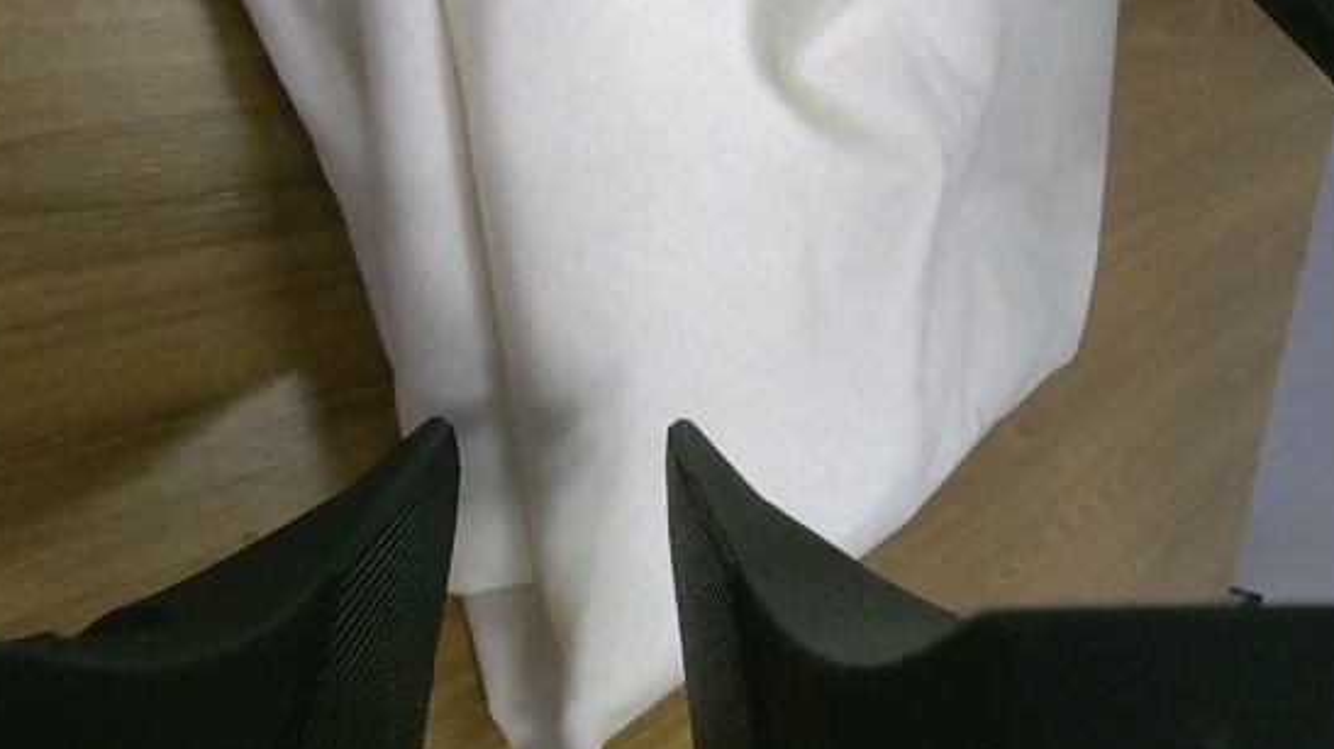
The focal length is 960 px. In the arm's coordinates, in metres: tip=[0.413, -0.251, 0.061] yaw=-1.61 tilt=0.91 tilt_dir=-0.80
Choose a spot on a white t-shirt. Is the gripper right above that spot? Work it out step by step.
White t-shirt: at (691, 42)
Going straight down, the gripper lands at: (519, 425)
Error right in the picture ~ 0.040 m
Error up in the picture ~ 0.061 m
Picture right, in the arm's axes = (cos(yaw), sin(yaw)) = (cos(-1.61), sin(-1.61)) = (-0.039, -0.999)
Picture up, in the arm's axes = (-sin(yaw), cos(yaw)) = (0.999, -0.039)
Move = error right * picture right + error up * picture up = 0.040 * (-0.039, -0.999) + 0.061 * (0.999, -0.039) = (0.059, -0.042) m
Target = tip + move = (0.413, -0.251) + (0.059, -0.042) = (0.472, -0.293) m
Length of the move = sqrt(0.059**2 + (-0.042)**2) = 0.072 m
Lined up (within 0.02 m)? 0.072 >= 0.02, so no
